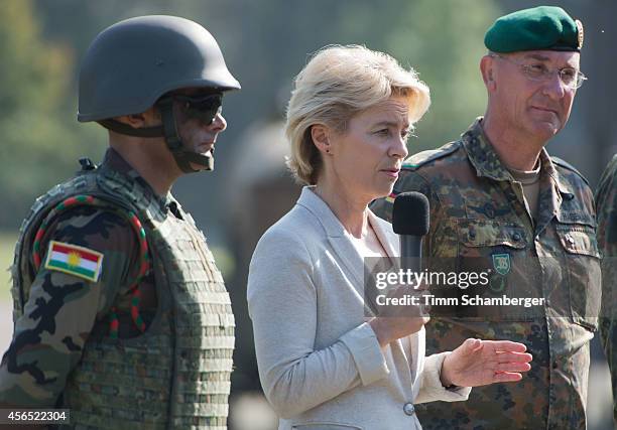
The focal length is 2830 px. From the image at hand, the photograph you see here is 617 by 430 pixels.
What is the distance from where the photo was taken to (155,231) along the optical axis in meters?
8.25

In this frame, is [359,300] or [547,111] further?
[547,111]

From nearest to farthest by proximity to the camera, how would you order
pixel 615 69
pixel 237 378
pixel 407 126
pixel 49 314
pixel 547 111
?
1. pixel 49 314
2. pixel 407 126
3. pixel 547 111
4. pixel 615 69
5. pixel 237 378

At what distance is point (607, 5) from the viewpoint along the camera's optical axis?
80.8ft

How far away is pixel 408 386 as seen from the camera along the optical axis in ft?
29.3

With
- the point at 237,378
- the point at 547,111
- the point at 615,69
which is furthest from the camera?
the point at 237,378

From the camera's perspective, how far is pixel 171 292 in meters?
8.16

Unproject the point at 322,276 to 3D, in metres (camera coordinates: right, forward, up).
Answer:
(0.04, 8.67, -0.19)

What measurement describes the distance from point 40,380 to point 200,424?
2.32 feet

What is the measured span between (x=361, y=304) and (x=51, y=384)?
4.26 ft

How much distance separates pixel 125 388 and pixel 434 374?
61.7 inches

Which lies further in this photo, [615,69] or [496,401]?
[615,69]

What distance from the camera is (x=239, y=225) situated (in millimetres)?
37028

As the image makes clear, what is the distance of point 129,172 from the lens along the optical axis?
27.9 feet

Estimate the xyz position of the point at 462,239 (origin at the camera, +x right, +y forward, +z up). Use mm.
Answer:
(591, 10868, -93)

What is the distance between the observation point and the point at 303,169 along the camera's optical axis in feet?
30.6

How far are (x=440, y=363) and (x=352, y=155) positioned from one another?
2.66 feet

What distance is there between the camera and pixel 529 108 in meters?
11.2

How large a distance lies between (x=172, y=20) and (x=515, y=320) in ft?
7.98

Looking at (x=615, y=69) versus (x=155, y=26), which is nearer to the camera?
(x=155, y=26)

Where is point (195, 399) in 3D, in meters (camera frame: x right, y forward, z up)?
(-0.33, 8.25, -0.54)

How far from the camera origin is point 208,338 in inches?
329

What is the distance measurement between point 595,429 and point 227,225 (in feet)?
41.1
